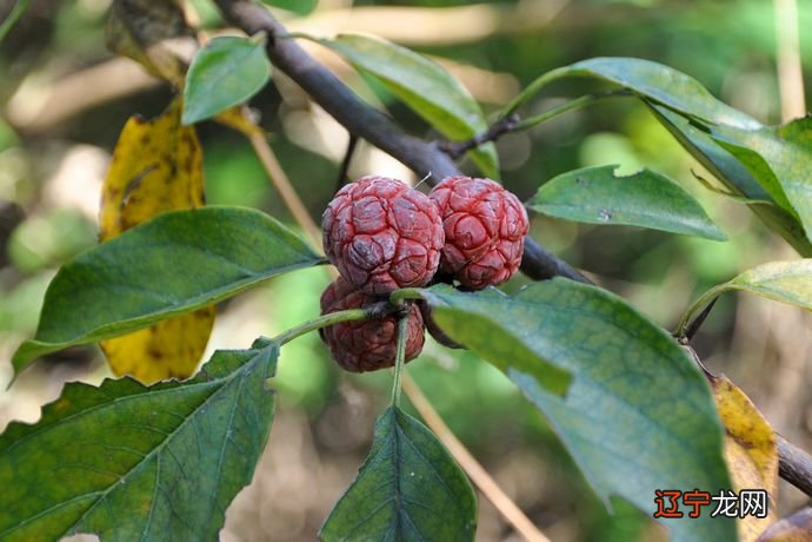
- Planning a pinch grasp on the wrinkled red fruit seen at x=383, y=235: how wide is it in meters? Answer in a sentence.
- The width of the wrinkled red fruit seen at x=383, y=235 is 0.025 m.
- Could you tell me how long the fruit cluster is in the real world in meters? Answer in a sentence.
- Taking its longest dimension, the fruit cluster measures about 0.047 m.
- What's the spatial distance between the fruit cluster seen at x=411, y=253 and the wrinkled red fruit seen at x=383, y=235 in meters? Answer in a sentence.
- Going straight from the fruit cluster seen at x=411, y=253 to the wrinkled red fruit seen at x=383, y=235 covers 0.007 m.
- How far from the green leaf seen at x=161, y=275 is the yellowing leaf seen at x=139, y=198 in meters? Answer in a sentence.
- Taking depth into account, the yellowing leaf seen at x=139, y=198 and the green leaf seen at x=161, y=275 are 0.067 m apart.
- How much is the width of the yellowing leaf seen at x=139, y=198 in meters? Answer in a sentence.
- The real width of the yellowing leaf seen at x=139, y=198 is roughly 0.028 m.
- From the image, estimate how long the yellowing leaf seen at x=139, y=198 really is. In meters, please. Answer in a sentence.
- At its longest, the yellowing leaf seen at x=139, y=198 measures roughly 0.068 m.
